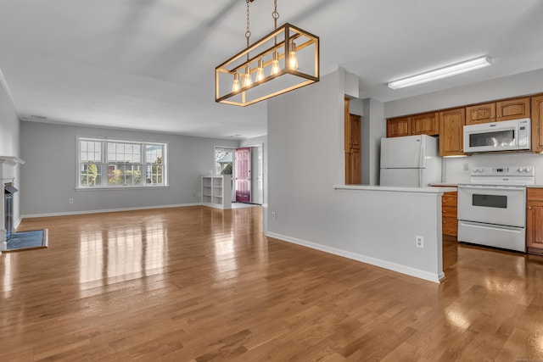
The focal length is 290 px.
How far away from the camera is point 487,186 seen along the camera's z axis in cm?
414

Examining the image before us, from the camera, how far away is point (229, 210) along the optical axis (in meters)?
8.41

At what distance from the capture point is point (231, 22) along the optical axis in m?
2.64

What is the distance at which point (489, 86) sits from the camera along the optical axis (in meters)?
4.26

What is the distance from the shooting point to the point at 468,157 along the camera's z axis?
484 centimetres

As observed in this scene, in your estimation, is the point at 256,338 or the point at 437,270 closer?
the point at 256,338

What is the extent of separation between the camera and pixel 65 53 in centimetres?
328

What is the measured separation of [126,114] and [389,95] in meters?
5.56

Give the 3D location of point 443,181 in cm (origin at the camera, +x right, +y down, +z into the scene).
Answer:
(306, 2, 509)

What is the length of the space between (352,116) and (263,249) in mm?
2848

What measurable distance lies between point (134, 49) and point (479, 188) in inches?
196

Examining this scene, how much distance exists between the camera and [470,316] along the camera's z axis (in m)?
2.12

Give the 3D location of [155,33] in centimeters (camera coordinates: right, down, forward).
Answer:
(-114, -146, 282)

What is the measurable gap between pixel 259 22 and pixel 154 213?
6.50 metres

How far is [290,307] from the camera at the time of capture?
226cm

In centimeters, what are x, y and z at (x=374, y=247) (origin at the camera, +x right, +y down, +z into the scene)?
(121, 79, 336)

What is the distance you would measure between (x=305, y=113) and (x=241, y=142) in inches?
276

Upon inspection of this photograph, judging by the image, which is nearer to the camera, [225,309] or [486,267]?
[225,309]

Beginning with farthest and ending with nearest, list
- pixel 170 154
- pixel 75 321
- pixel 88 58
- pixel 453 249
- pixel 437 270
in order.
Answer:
1. pixel 170 154
2. pixel 453 249
3. pixel 88 58
4. pixel 437 270
5. pixel 75 321

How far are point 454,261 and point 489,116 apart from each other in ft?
7.86

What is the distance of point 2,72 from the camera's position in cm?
388

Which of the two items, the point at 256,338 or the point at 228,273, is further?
the point at 228,273

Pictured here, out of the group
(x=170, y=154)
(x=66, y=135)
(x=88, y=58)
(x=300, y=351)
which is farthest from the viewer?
(x=170, y=154)
